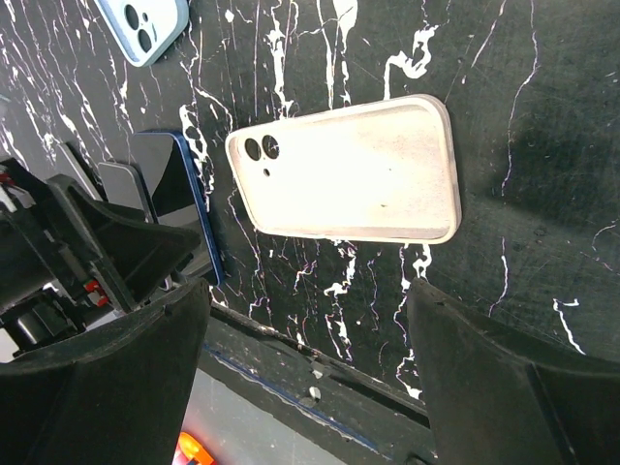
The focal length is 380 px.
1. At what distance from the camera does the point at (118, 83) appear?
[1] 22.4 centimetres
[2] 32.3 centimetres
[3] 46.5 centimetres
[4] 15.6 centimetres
2
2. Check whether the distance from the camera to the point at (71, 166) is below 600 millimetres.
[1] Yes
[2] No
1
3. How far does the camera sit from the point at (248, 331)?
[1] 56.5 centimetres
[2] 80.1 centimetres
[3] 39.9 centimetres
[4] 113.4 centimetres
3
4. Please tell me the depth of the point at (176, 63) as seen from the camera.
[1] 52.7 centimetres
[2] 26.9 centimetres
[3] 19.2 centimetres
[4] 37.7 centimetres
2
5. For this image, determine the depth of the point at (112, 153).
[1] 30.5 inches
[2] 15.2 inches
2
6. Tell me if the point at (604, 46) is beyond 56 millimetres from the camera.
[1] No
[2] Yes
2
